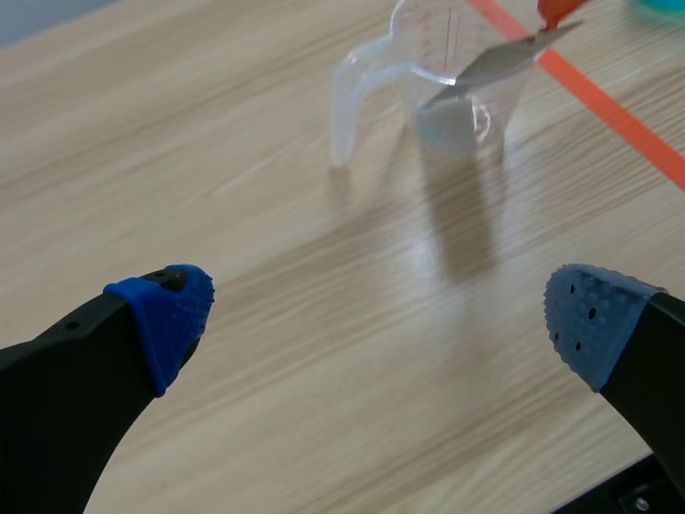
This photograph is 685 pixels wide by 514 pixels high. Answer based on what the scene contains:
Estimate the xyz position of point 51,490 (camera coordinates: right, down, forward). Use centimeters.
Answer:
(-4.7, 3.6, 6.7)

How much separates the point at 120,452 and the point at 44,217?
20.2cm

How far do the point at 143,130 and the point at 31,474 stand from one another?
0.36 metres

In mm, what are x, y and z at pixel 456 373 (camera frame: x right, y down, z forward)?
(64, 62, 241)

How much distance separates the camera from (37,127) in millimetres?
379

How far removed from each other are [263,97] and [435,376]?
0.27 meters

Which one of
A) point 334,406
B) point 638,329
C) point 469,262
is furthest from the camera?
point 469,262

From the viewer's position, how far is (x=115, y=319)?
7.9 centimetres

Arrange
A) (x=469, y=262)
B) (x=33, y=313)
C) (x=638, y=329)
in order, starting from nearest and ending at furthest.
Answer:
(x=638, y=329), (x=469, y=262), (x=33, y=313)

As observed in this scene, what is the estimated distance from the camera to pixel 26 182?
1.148ft

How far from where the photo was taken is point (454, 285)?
264 mm

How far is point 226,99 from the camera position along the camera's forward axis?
1.200ft

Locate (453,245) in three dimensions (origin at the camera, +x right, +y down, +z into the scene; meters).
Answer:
(0.071, -0.013, 0.276)

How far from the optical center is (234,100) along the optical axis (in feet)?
1.19

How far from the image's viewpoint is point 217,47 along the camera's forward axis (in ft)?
1.31

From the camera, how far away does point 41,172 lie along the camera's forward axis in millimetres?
353

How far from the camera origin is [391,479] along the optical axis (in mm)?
221

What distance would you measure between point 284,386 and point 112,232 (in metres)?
0.18

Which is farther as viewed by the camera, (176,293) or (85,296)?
(85,296)

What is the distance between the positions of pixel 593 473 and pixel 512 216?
15.5cm

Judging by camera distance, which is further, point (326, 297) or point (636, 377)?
point (326, 297)

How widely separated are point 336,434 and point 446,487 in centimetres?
6.4

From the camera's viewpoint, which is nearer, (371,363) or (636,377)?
(636,377)
